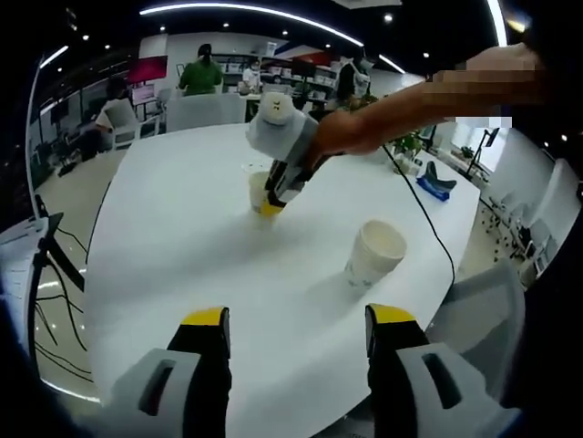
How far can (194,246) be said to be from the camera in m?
0.317

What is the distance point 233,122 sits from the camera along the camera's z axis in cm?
96.6

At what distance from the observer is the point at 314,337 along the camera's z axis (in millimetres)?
236

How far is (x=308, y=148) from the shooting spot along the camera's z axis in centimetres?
22.7

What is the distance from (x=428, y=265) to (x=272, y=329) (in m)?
0.376

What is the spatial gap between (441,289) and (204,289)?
47.3 centimetres

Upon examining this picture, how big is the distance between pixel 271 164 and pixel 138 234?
17.91 inches

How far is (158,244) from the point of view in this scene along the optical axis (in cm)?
30.0

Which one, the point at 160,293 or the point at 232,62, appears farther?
the point at 232,62

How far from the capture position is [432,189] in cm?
68.5

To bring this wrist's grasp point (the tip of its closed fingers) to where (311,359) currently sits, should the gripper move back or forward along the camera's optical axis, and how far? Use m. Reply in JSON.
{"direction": "forward", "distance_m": 0.086}

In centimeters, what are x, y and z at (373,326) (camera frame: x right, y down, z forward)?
(3.8, 5.2, 7.9)

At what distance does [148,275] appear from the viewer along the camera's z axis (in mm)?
249

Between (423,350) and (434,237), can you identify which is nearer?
(423,350)

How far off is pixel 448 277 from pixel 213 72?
8.061ft

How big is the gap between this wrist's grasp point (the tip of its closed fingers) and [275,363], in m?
0.157

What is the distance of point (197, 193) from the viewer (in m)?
0.437

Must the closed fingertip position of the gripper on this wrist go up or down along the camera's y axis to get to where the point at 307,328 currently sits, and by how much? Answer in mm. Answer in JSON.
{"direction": "down", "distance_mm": 105}

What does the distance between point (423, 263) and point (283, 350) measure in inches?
14.27

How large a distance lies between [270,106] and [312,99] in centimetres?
519.4

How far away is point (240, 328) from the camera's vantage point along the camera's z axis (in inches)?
9.01

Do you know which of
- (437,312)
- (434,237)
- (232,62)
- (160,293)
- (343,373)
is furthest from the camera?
(232,62)

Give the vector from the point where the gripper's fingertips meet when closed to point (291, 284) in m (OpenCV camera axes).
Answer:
(-0.006, 0.053, 0.176)

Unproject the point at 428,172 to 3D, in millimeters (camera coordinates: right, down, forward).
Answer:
(586, -210, 696)

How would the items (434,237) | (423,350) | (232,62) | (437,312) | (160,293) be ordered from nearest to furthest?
1. (423,350)
2. (160,293)
3. (437,312)
4. (434,237)
5. (232,62)

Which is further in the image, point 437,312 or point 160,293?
point 437,312

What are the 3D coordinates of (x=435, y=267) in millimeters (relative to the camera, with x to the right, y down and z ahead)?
(338, 116, 371)
